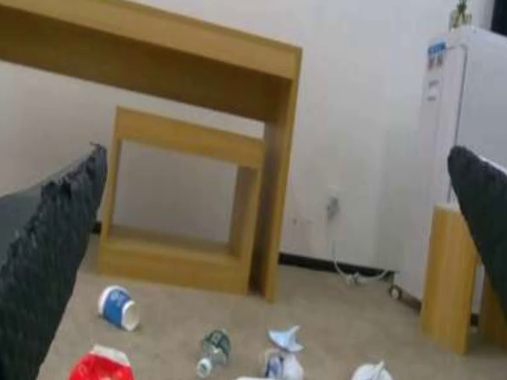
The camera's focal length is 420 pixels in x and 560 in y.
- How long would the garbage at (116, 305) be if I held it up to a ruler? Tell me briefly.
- Estimated 13.3 cm.
